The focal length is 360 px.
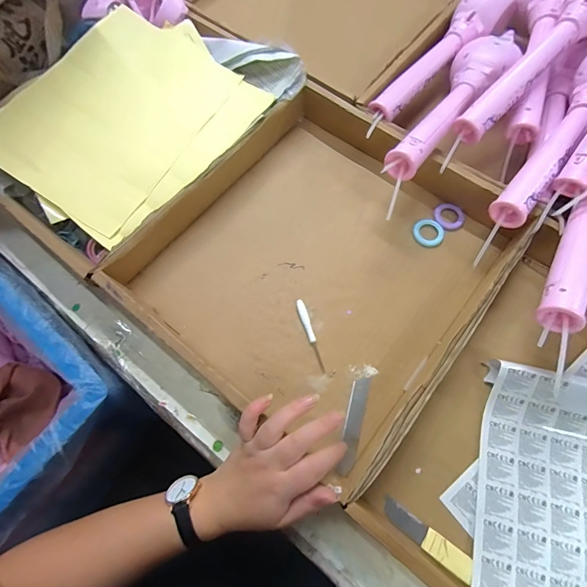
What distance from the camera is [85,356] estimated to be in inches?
15.44

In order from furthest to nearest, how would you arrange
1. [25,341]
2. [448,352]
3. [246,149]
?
[246,149] → [25,341] → [448,352]

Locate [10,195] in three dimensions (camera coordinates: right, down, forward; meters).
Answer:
(-0.340, -0.118, 0.429)

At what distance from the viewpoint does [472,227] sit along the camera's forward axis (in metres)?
0.455

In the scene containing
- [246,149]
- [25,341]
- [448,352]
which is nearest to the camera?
[448,352]

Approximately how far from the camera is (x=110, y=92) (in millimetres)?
456

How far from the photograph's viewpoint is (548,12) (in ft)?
1.512

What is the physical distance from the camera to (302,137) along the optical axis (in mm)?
518

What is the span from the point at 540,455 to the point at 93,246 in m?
0.545

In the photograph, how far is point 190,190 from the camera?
43.5 cm

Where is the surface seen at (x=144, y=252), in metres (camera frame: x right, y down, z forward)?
(-0.180, -0.049, 0.430)

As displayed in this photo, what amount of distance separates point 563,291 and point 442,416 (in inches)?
6.56

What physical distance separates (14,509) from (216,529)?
204 mm

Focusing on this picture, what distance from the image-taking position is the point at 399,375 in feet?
1.277

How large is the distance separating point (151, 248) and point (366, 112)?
325 mm

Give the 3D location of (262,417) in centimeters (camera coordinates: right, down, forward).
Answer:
(-2.9, 11.4, 32.9)

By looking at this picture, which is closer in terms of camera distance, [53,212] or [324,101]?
[53,212]

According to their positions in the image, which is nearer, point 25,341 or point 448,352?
point 448,352

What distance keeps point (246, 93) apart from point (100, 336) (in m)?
0.382

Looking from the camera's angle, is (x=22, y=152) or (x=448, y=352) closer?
(x=448, y=352)

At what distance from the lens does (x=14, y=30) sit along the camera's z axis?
18.31 inches

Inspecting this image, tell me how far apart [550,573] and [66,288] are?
1.915ft

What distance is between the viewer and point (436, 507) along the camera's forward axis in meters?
0.345
